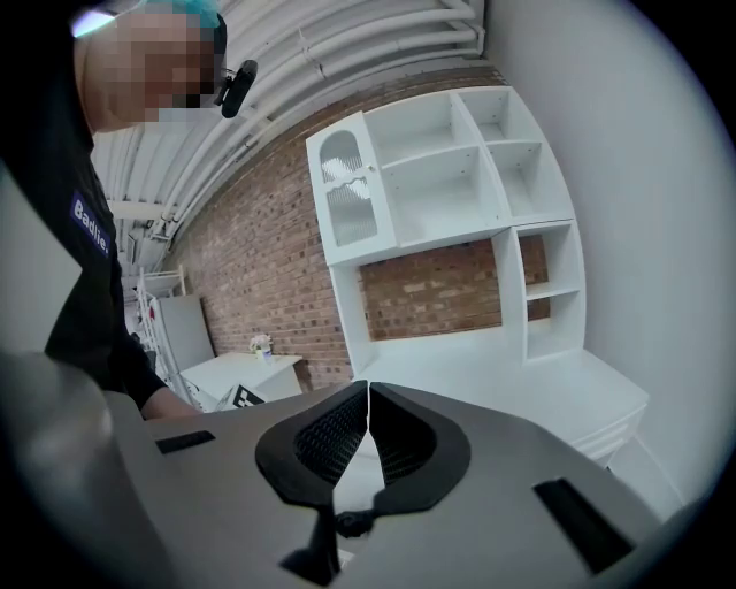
The camera sees point [260, 296] at a depth of 132.7 cm.
Along the camera's viewing axis, point [427, 231] is 81.2 cm out.
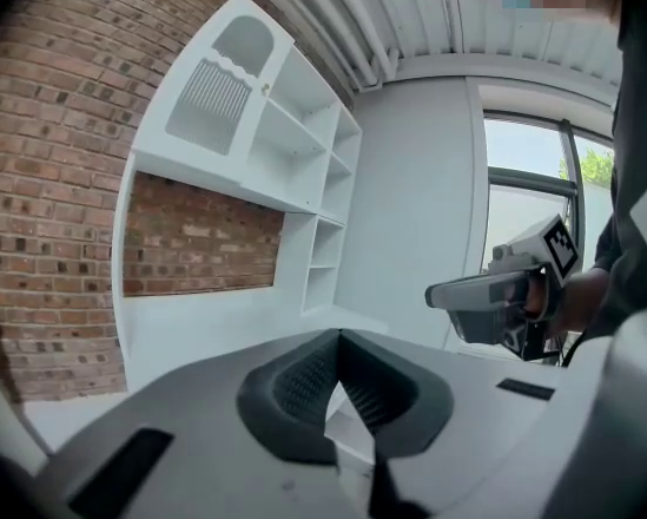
The camera sees point [331, 319] at a depth of 91.6 cm.
Along the camera's viewing axis, point [395, 162] is 119.5 cm out.
